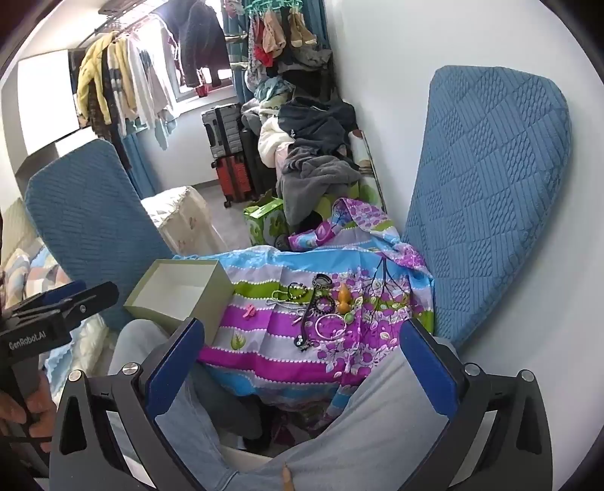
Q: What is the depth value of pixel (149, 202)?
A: Looking through the camera, pixel (149, 202) is about 33.3 in away.
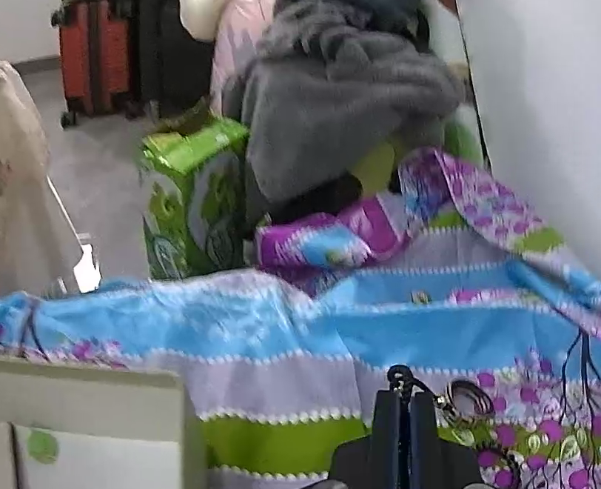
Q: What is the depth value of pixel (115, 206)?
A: Looking through the camera, pixel (115, 206) is about 46.0 in away.
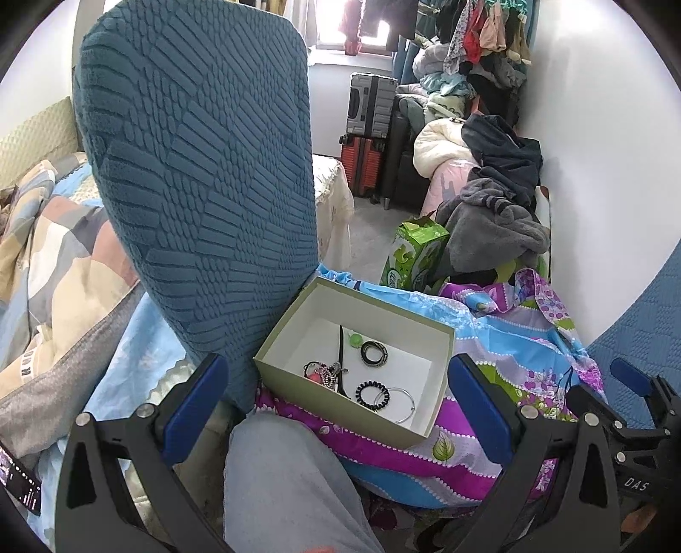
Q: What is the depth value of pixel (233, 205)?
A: Looking through the camera, pixel (233, 205) is about 9.7 in away.
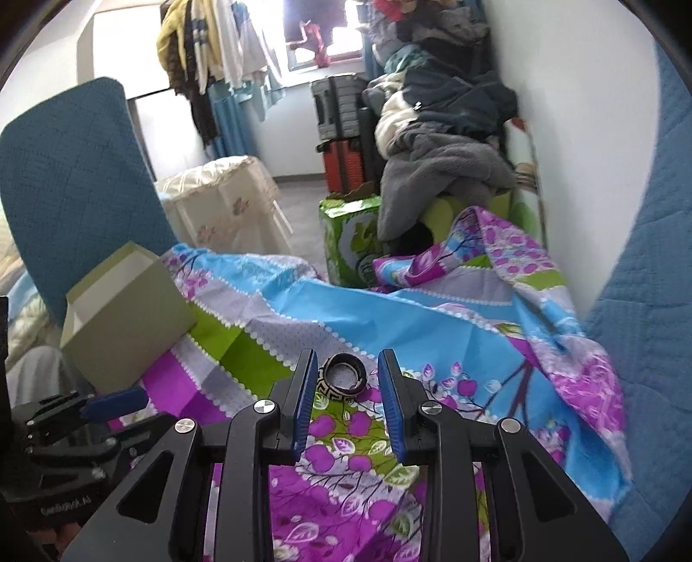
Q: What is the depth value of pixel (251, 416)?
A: Looking through the camera, pixel (251, 416) is about 2.8 in away.
